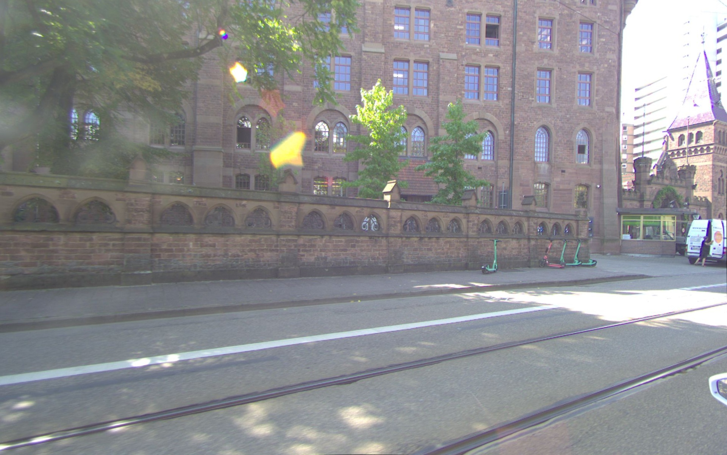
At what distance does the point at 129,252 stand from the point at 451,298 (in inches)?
286

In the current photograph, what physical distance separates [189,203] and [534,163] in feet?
76.3

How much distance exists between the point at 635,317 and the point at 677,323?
588mm

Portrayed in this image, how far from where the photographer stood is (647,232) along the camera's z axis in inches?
1119

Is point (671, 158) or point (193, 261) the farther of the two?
point (671, 158)

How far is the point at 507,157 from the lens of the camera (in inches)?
1006

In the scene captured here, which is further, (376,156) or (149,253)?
(376,156)

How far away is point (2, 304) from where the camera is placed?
615 cm

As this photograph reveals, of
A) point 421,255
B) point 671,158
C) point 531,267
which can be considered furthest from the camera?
point 671,158

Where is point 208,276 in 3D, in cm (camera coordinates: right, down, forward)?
(-386, 108, 909)

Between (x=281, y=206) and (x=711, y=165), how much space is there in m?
44.4

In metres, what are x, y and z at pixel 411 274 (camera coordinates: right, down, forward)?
(1.36, 1.30, 11.32)

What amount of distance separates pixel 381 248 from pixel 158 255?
614 centimetres

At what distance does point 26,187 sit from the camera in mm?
7399

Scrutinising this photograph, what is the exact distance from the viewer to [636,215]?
2571 centimetres

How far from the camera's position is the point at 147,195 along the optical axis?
843cm

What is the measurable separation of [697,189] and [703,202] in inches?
53.2

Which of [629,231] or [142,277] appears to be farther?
[629,231]

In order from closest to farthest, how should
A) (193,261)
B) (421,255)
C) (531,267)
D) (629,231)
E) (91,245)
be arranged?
(91,245) → (193,261) → (421,255) → (531,267) → (629,231)

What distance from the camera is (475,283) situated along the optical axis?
1038cm

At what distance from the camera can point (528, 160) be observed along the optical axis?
1009 inches

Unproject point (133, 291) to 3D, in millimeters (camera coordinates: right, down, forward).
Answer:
(-4722, 1184, 7564)

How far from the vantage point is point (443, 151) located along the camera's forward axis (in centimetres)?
1525
